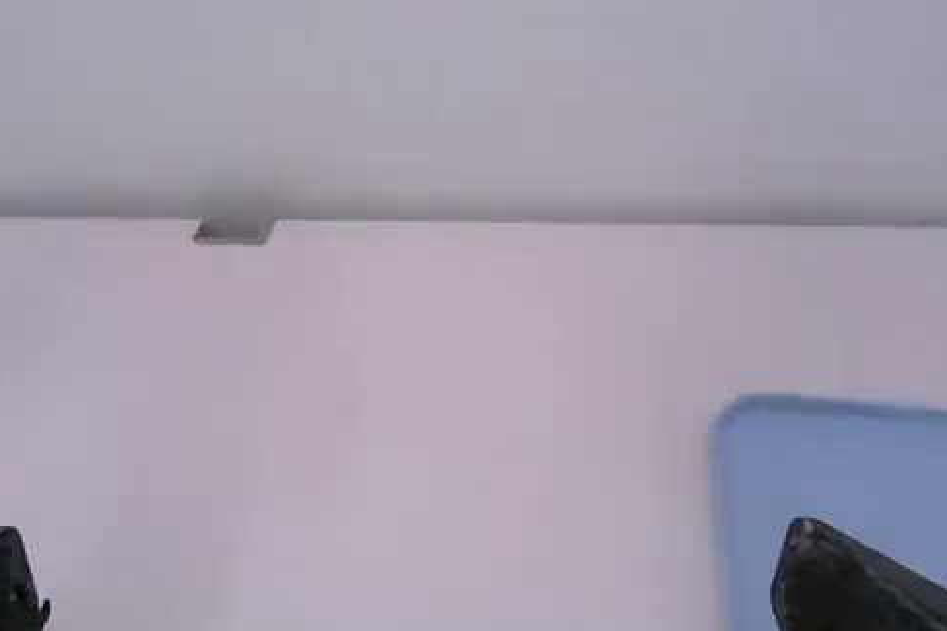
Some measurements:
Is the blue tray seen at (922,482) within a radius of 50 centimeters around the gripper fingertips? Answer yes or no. yes
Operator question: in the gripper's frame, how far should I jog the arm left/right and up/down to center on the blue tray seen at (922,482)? 28.3 centimeters to the right / 20.2 centimeters down
